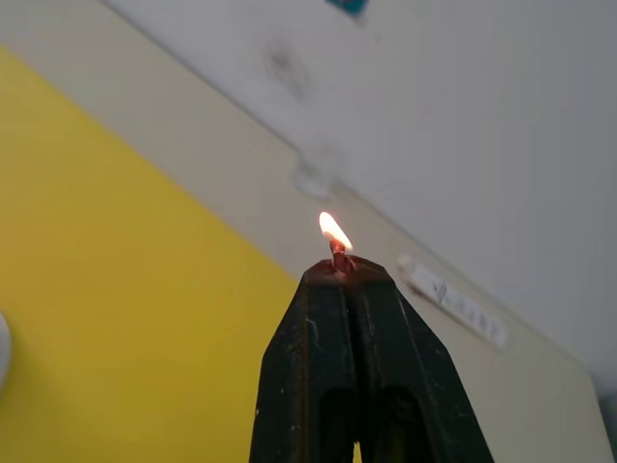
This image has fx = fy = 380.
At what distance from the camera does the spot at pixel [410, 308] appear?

About 2.8 inches.

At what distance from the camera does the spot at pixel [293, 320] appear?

About 2.8 inches.

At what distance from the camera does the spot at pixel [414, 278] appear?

About 21.2 inches.

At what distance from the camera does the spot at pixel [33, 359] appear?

About 9.6 inches.

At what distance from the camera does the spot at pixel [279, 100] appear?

About 24.7 inches.

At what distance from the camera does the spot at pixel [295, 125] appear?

About 24.9 inches.

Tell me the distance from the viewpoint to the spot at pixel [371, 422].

About 2.5 inches.

